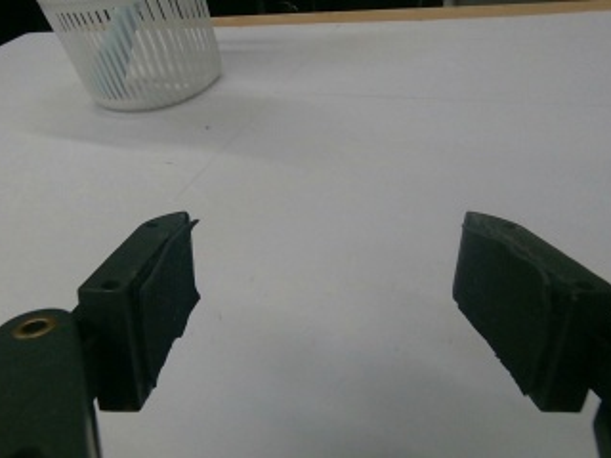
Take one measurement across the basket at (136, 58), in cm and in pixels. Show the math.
Real size ≈ 11.9 cm
Edges: (67, 56), (218, 56)
Apparent size = 218 − 67 = 151 px
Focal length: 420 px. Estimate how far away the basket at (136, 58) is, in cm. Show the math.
Distance from the camera = focal length × real size / apparent size = 420 × 11.9 / 151 = 33.1 cm
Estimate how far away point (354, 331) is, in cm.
16.2
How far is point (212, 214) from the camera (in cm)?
23.0
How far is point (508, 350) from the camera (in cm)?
8.4
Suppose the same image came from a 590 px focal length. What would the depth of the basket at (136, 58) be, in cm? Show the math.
Distance from the camera = focal length × real size / apparent size = 590 × 11.9 / 151 = 46.5 cm
